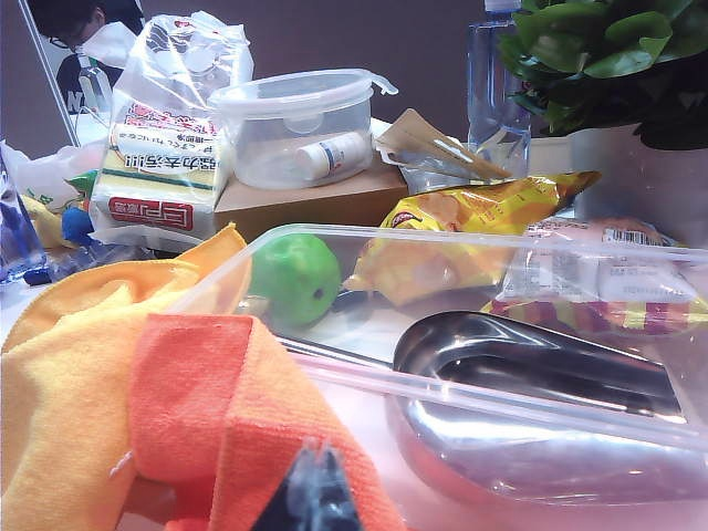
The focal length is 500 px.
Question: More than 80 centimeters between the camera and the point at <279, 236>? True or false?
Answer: false

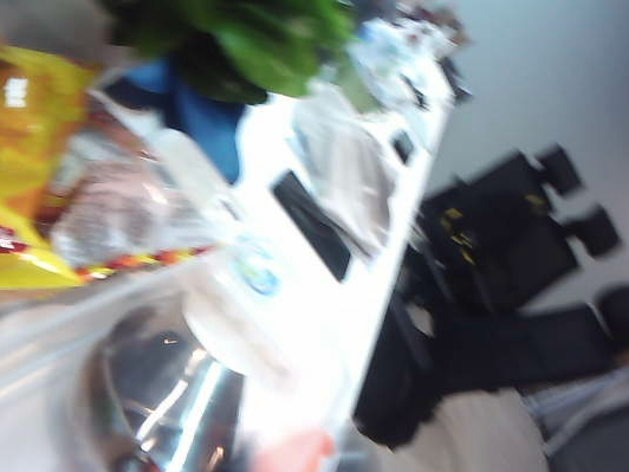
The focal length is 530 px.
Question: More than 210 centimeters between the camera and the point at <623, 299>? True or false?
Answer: false

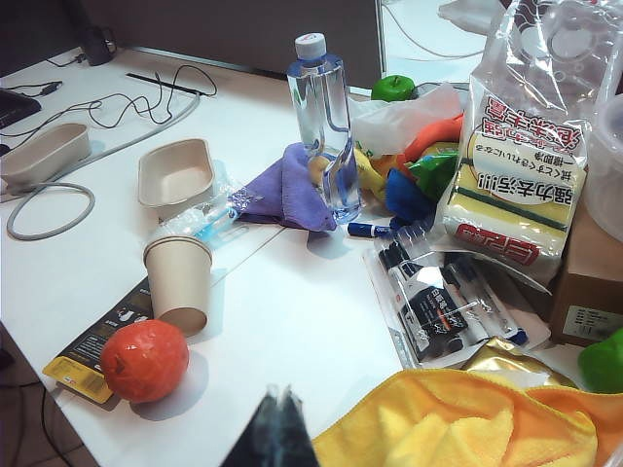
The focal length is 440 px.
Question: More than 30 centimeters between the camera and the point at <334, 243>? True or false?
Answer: true

